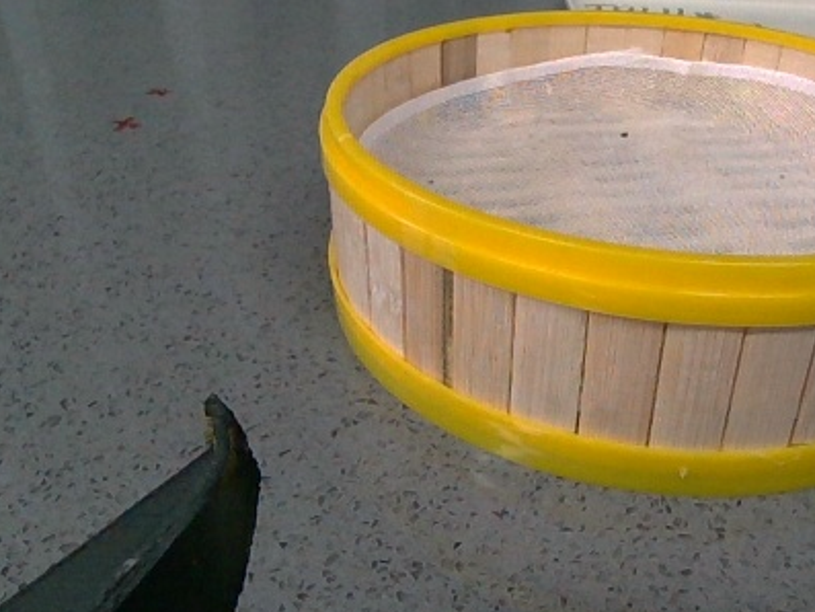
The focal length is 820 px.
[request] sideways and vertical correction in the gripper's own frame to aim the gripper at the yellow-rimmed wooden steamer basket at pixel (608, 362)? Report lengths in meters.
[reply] right 0.012, then down 0.038
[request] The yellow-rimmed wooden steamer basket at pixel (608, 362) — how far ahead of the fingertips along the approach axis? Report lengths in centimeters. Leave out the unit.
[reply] 7.7
